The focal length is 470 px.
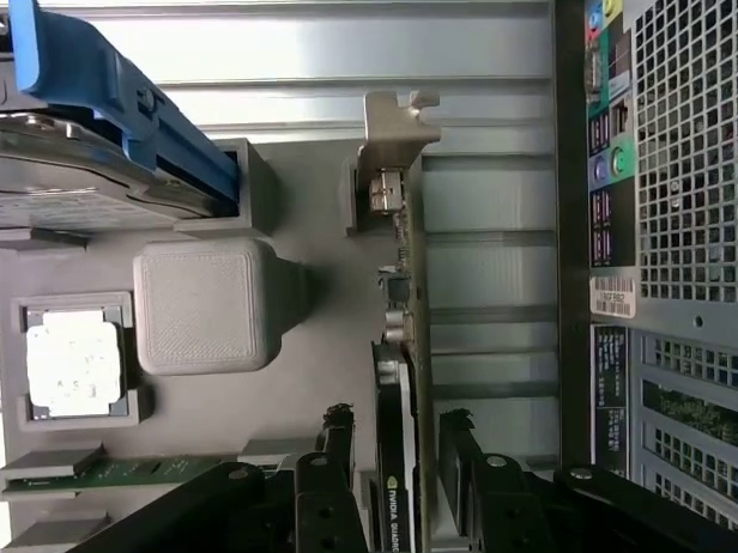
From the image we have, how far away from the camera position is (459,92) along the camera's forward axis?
24.5cm

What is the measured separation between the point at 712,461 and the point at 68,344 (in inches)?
10.97

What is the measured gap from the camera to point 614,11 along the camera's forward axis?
20.4 cm

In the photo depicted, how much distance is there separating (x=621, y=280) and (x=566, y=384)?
0.198 feet

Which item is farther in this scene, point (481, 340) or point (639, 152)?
point (481, 340)

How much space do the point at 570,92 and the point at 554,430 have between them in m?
0.171

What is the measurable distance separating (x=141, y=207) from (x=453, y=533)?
219 millimetres

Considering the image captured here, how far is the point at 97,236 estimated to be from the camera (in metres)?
0.235

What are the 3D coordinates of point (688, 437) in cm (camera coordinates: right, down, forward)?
(13.0, 6.6, 18.8)

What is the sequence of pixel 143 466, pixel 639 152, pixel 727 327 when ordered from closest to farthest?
pixel 727 327
pixel 639 152
pixel 143 466

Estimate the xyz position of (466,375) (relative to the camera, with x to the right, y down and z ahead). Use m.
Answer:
(0.051, 0.052, 0.246)

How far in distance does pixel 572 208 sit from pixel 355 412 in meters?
0.148

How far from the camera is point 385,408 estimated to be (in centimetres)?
16.4

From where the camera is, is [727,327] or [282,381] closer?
[727,327]

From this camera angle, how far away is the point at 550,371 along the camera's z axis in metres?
0.245

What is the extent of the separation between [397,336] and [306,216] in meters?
0.097

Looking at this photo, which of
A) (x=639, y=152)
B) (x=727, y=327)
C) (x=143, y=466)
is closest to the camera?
(x=727, y=327)

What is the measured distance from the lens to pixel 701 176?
15.5 centimetres

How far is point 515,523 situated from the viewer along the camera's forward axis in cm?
8.0

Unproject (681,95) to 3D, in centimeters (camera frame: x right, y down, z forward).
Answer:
(10.9, -6.3, 16.4)

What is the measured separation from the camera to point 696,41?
15.5 cm

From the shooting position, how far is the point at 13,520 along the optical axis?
9.35 inches
